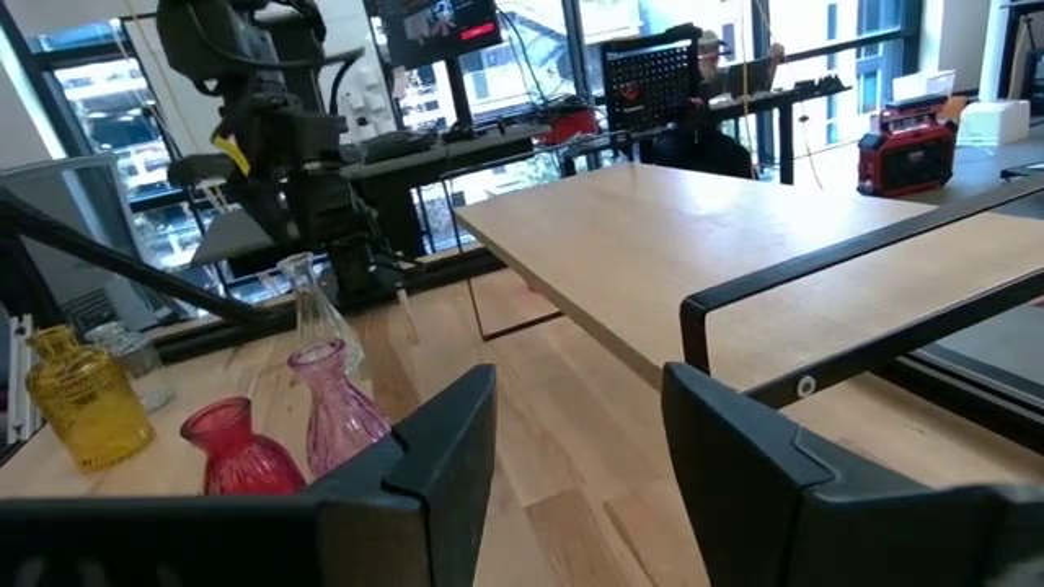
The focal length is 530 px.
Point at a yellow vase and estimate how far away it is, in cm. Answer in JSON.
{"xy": [82, 392], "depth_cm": 45.8}
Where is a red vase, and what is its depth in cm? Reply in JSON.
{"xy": [252, 470], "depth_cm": 29.5}
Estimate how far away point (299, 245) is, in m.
0.57
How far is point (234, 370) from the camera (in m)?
0.63
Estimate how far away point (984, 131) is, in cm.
352.9
